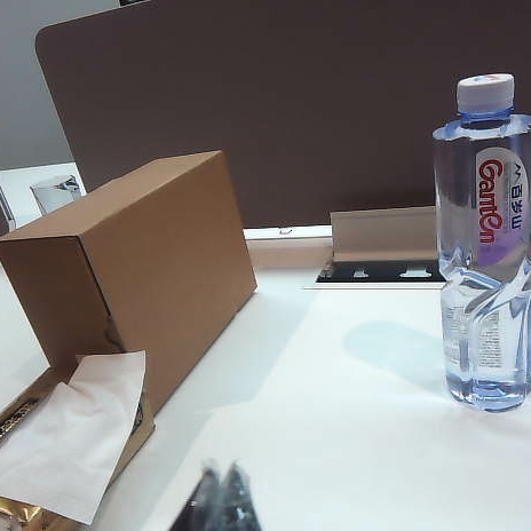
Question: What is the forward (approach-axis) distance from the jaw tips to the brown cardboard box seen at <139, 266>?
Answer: 30.4 cm.

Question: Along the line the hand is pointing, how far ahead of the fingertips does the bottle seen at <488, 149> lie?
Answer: 23.5 cm.

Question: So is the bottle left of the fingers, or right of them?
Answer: Right.

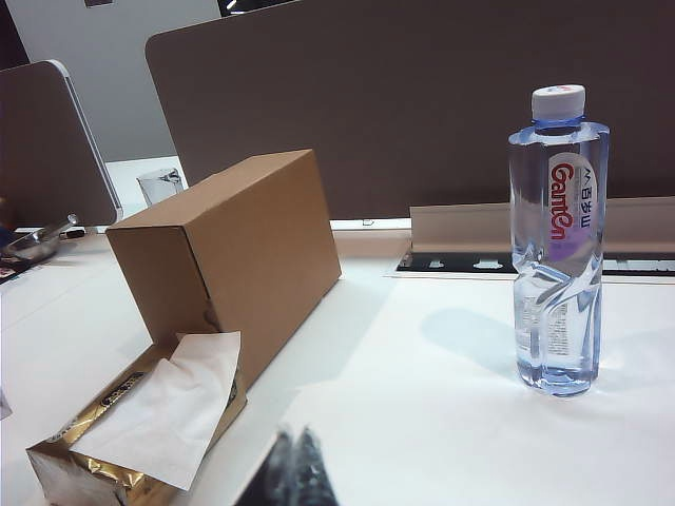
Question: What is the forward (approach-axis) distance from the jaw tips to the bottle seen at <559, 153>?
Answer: 23.0 cm.

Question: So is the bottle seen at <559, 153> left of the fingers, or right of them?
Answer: Right.

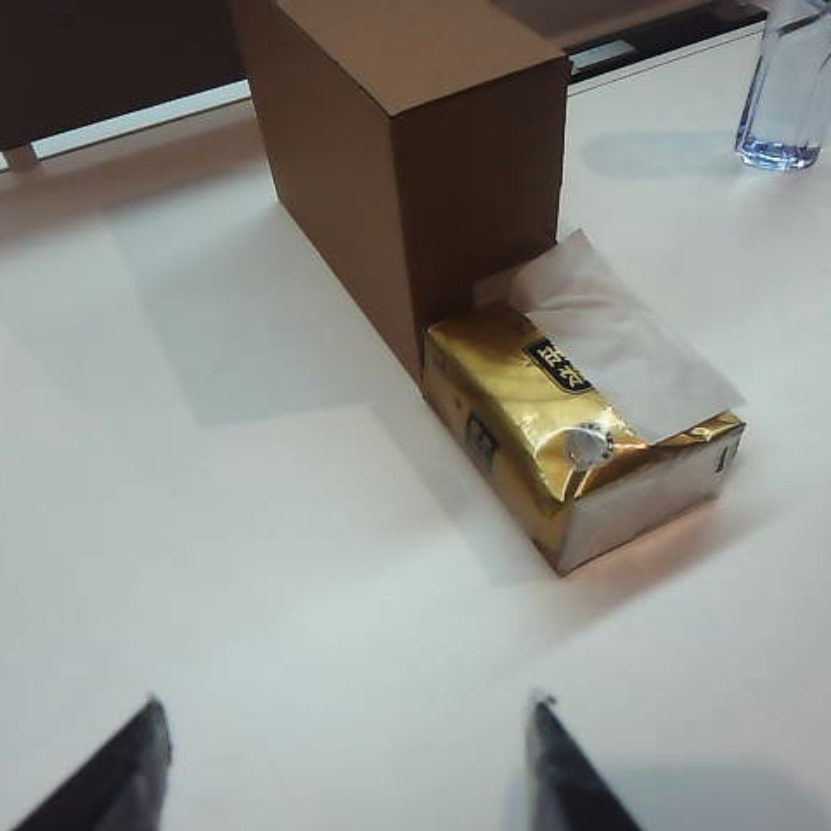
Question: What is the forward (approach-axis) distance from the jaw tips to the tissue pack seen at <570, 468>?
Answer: 22.6 cm.

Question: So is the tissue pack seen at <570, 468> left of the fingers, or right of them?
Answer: Right.

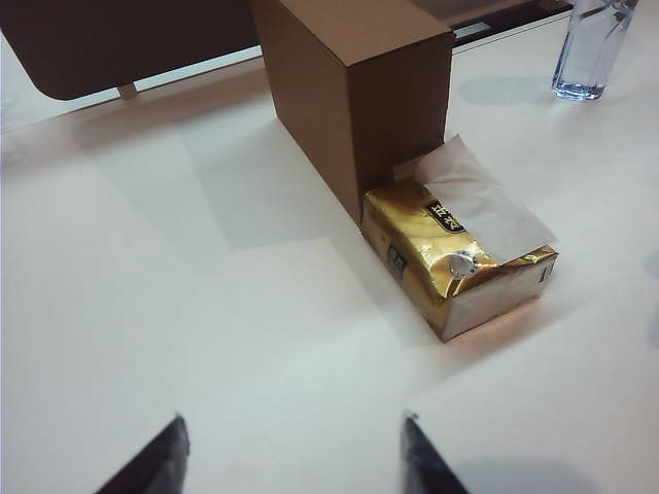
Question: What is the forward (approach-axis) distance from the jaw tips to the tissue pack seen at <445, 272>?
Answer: 22.9 cm.

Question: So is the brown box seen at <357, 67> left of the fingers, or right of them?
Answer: Right.

